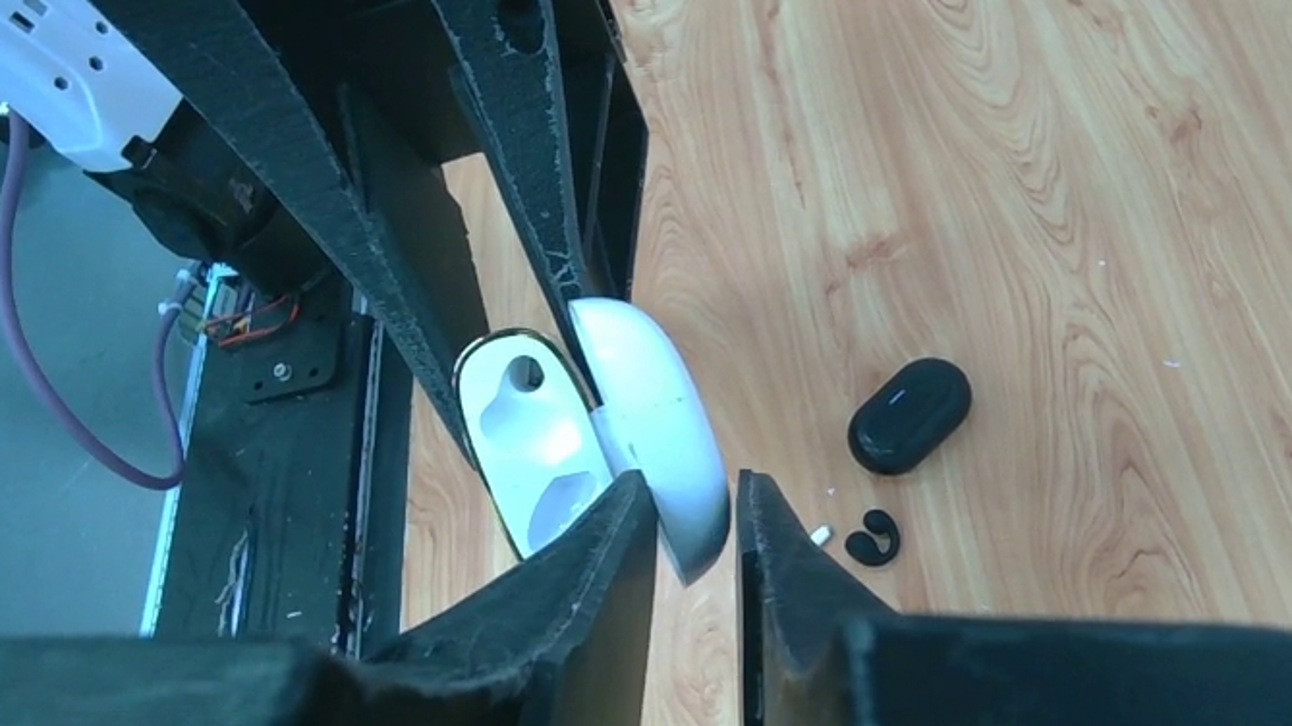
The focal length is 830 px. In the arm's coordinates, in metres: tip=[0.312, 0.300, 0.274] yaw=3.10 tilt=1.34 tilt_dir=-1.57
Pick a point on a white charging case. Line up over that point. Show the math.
White charging case: pixel (549, 446)
Spot straight below the gripper: (686, 493)
Error right in the image ≈ -0.022 m
Error up in the image ≈ 0.007 m
Image right, in the arm's axes = (cos(yaw), sin(yaw)) = (cos(3.10), sin(3.10)) = (-0.999, 0.042)
Image up, in the arm's axes = (-sin(yaw), cos(yaw)) = (-0.042, -0.999)
Move = error right × image right + error up × image up = -0.022 × (-0.999, 0.042) + 0.007 × (-0.042, -0.999) = (0.022, -0.008) m
Target = tip + move = (0.312, 0.300) + (0.022, -0.008) = (0.334, 0.292) m
Distance to move = √(0.022² + (-0.008)²) = 0.023 m
Lined up already (within 0.02 m)? 0.023 ≥ 0.02, so no
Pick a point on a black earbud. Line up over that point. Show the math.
Black earbud: pixel (862, 543)
Spot straight below the gripper: (686, 493)
Error right in the image ≈ 0.024 m
Error up in the image ≈ 0.059 m (measured in the arm's xy plane; from this camera angle, the point appears below the landing spot)
Image right, in the arm's axes = (cos(yaw), sin(yaw)) = (cos(3.10), sin(3.10)) = (-0.999, 0.042)
Image up, in the arm's axes = (-sin(yaw), cos(yaw)) = (-0.042, -0.999)
Move = error right × image right + error up × image up = 0.024 × (-0.999, 0.042) + 0.059 × (-0.042, -0.999) = (-0.026, -0.058) m
Target = tip + move = (0.312, 0.300) + (-0.026, -0.058) = (0.286, 0.242) m
Distance to move = √((-0.026)² + (-0.058)²) = 0.064 m
Lined up already (within 0.02 m)? 0.064 ≥ 0.02, so no
